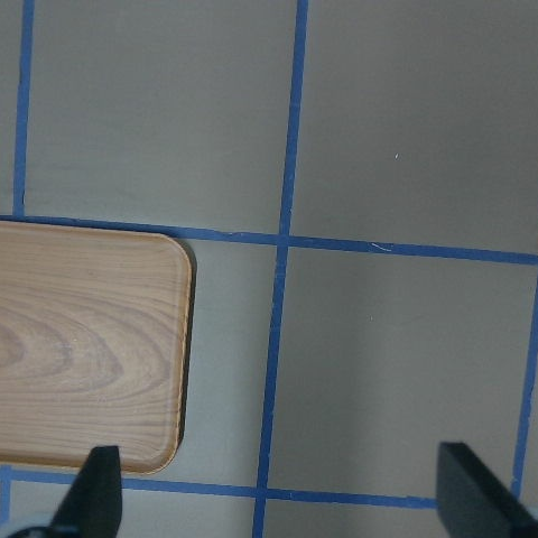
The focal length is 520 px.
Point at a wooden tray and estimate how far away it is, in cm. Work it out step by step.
Position in the image: (18, 343)
Edge pixels: (17, 463), (36, 224)
Apparent size = sqrt((36 - 17)^2 + (463 - 224)^2) = 240 px
Actual size ≈ 22.7 cm
Depth = focal length * actual size / apparent size = 520 * 22.7 / 240 = 49.2 cm
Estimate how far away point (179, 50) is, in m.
0.469
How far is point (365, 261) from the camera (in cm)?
48.2
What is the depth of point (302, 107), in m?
0.473
